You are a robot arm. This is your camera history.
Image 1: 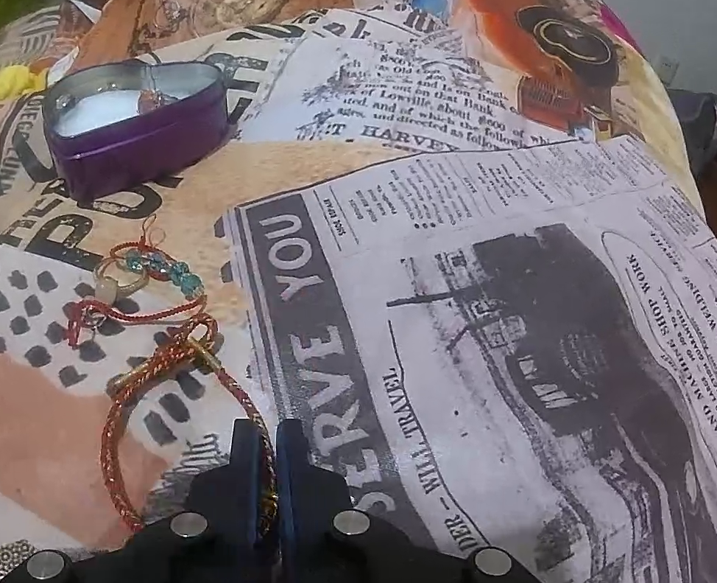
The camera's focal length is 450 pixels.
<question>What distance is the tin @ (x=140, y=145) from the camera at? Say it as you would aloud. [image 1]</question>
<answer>one hundred eighty-two millimetres</answer>
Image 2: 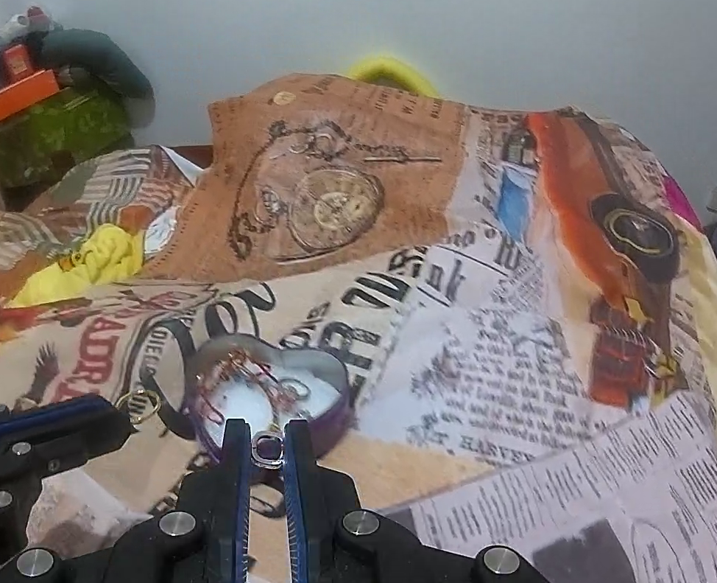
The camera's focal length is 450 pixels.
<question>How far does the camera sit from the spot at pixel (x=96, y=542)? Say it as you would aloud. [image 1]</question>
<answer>eighty-two millimetres</answer>
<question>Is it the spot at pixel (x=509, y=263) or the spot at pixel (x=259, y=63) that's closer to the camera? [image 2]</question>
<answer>the spot at pixel (x=509, y=263)</answer>
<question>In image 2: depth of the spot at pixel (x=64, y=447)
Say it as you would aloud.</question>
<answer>one hundred twenty-seven millimetres</answer>
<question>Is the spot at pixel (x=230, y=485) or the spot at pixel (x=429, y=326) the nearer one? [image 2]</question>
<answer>the spot at pixel (x=230, y=485)</answer>
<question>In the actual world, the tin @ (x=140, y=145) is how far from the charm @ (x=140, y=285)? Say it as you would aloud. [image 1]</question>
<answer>seventy-five millimetres</answer>
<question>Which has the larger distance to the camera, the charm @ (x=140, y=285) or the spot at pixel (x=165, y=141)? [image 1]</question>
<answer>the spot at pixel (x=165, y=141)</answer>
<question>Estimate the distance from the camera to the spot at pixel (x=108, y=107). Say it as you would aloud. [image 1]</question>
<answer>two hundred two millimetres</answer>
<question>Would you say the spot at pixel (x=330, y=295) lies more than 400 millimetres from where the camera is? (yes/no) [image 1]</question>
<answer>no</answer>
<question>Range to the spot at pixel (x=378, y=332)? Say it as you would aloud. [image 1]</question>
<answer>one hundred forty-six millimetres</answer>
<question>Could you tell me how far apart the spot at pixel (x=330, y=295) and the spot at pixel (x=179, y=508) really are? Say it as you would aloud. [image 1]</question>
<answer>eighty-four millimetres</answer>
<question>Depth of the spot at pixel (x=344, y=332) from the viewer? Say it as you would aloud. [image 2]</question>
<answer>three hundred twenty-nine millimetres</answer>
